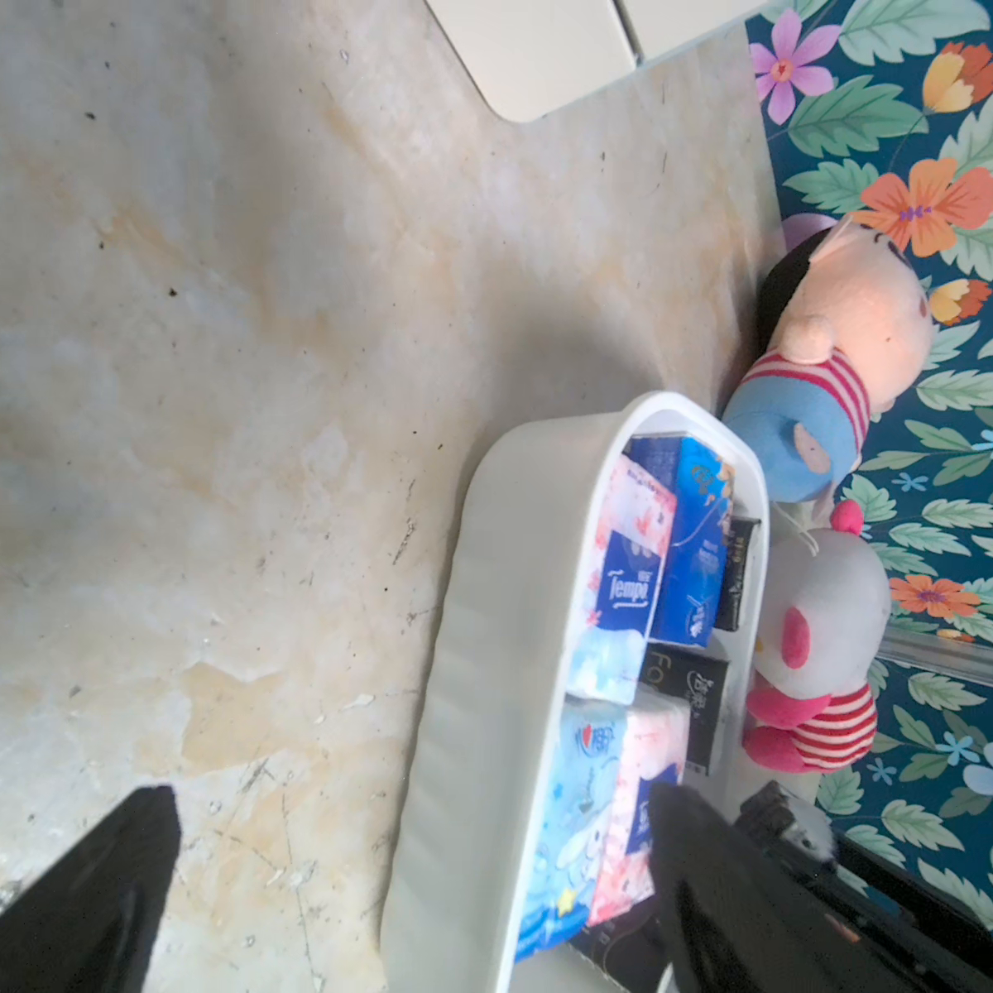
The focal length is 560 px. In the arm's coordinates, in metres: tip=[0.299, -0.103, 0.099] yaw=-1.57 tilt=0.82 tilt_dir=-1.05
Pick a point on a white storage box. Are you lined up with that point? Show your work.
White storage box: pixel (528, 519)
Going straight down, the gripper lands at: (219, 666)
Offset right in the picture ≈ 0.085 m
Offset up in the picture ≈ 0.036 m
Picture right, in the arm's axes = (cos(yaw), sin(yaw)) = (cos(-1.57), sin(-1.57)) = (0.001, -1.000)
Picture up, in the arm's axes = (-sin(yaw), cos(yaw)) = (1.000, 0.001)
Move = offset right · picture right + offset up · picture up = 0.085 · (0.001, -1.000) + 0.036 · (1.000, 0.001) = (0.036, -0.085) m
New position = tip + move = (0.299, -0.103) + (0.036, -0.085) = (0.335, -0.188) m
Distance to move = √(0.036² + (-0.085)²) = 0.092 m
Lined up (within 0.02 m)? 0.092 ≥ 0.02, so no
